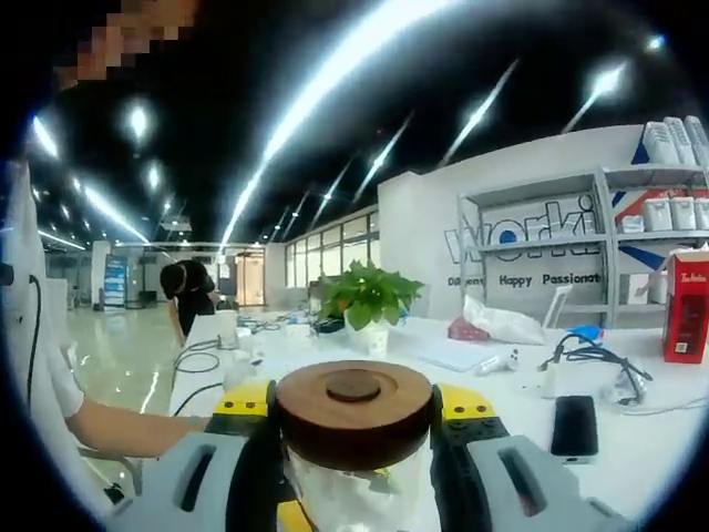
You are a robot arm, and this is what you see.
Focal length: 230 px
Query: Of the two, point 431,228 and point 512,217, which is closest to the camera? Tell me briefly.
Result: Point 512,217, by the look of it.
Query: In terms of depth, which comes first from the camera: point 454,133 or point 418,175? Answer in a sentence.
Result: Point 454,133 is nearer.
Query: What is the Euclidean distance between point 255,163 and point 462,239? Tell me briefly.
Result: About 3.07 metres.
